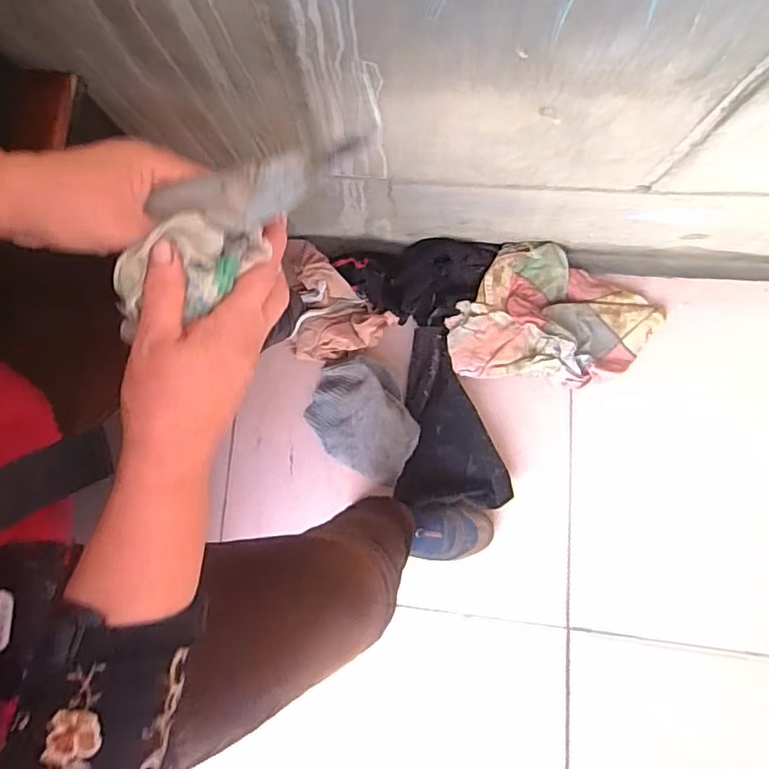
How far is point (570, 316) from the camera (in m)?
0.918
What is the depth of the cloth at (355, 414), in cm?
97.6
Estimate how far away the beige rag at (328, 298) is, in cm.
102.0
